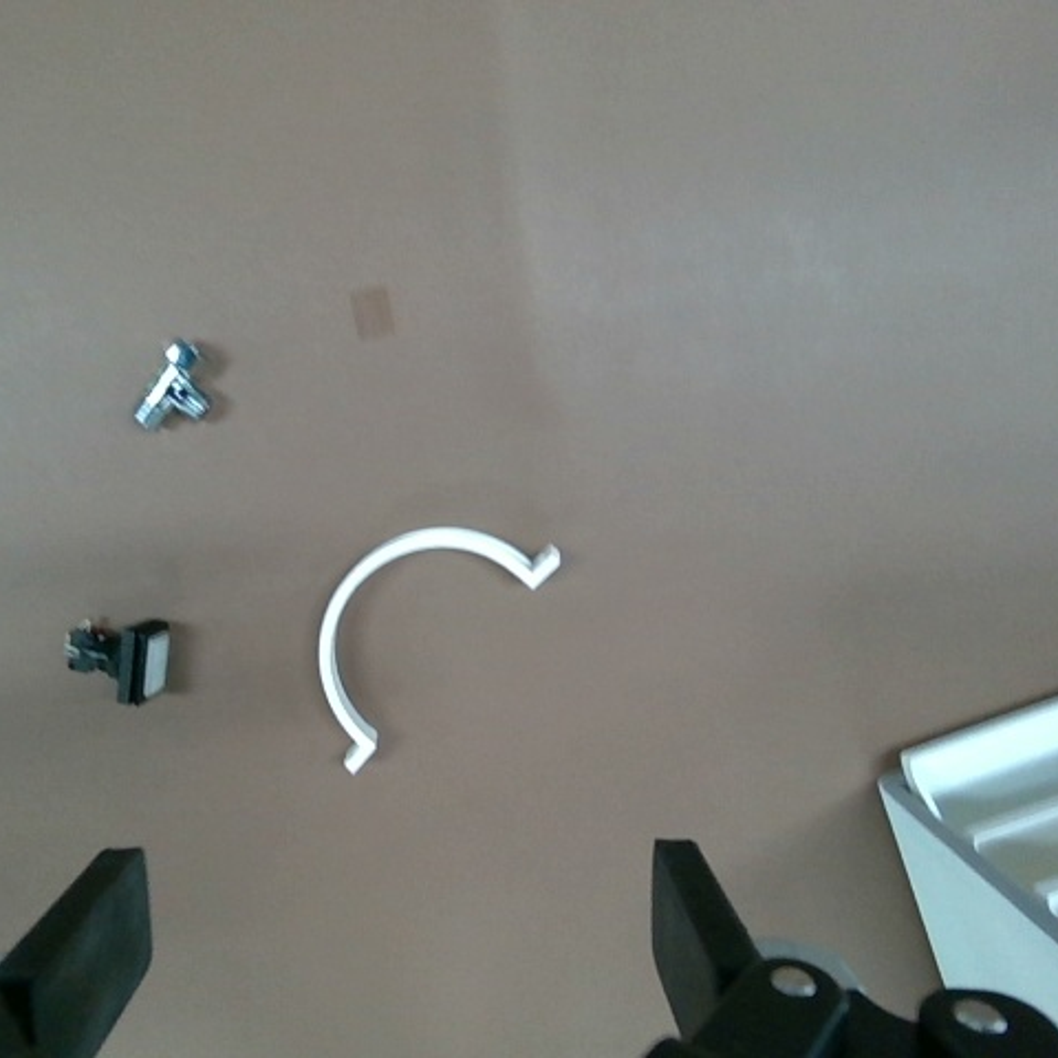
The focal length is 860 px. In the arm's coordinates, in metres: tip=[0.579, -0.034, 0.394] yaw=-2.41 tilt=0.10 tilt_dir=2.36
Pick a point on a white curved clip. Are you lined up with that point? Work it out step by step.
White curved clip: pixel (444, 538)
Spot straight below the gripper: (438, 522)
Gap right in the image: about 0.003 m
Gap up in the image: about -0.010 m
Image right, in the arm's axes = (cos(yaw), sin(yaw)) = (cos(-2.41), sin(-2.41)) = (-0.744, -0.668)
Image up, in the arm's axes = (-sin(yaw), cos(yaw)) = (0.668, -0.744)
Move = gap right * image right + gap up * image up = 0.003 * (-0.744, -0.668) + (-0.010) * (0.668, -0.744) = (-0.009, 0.005) m
Target = tip + move = (0.579, -0.034) + (-0.009, 0.005) = (0.570, -0.029) m
Length of the move = sqrt((-0.009)^2 + 0.005^2) = 0.010 m
Lined up (within 0.02 m)? 0.010 < 0.02, so yes
